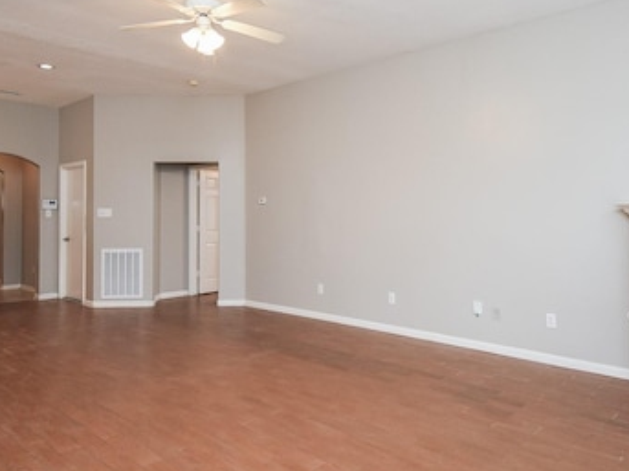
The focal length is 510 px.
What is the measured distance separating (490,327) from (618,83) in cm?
235

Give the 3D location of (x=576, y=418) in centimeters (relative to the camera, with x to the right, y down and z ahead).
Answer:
(168, 117, 336)

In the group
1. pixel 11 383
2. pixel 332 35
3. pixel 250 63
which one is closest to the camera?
pixel 11 383

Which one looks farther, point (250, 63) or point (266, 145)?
point (266, 145)

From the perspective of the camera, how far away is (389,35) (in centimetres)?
483

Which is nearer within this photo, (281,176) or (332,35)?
(332,35)

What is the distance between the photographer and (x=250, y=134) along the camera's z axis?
282 inches

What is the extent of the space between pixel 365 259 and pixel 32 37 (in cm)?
408

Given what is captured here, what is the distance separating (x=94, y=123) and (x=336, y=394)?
17.9ft

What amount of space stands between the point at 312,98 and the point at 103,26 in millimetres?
2609

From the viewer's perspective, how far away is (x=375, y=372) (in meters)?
4.32

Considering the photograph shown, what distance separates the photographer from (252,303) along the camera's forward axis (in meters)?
7.26

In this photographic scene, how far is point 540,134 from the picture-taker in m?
4.47

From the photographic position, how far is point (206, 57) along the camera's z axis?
5.52 m

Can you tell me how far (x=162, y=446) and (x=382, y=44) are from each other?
4.08m

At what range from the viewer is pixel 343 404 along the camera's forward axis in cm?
362

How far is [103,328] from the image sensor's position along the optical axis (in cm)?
592

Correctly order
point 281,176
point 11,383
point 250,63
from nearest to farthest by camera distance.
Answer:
1. point 11,383
2. point 250,63
3. point 281,176

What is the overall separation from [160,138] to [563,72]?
5.25 m

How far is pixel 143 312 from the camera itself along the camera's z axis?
689 cm

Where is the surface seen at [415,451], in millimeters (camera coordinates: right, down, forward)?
(558, 1191, 2912)

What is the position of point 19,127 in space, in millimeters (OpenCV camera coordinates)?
(-4435, -1637, 7627)

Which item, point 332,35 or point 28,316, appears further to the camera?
point 28,316
